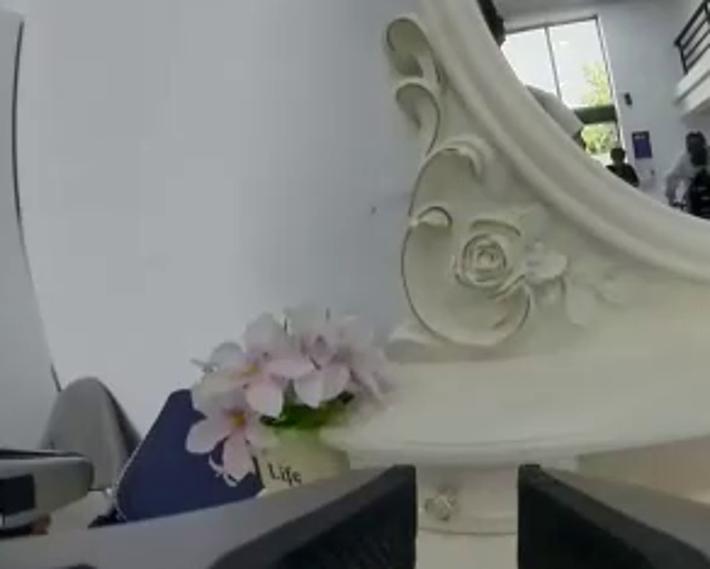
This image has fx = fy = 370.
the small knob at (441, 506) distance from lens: 8.7 inches.
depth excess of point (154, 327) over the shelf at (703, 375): 18.4 inches.
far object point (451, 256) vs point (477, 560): Point (451, 256).
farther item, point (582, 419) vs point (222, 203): Point (222, 203).
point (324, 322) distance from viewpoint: 11.1 inches.
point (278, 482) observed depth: 12.6 inches.
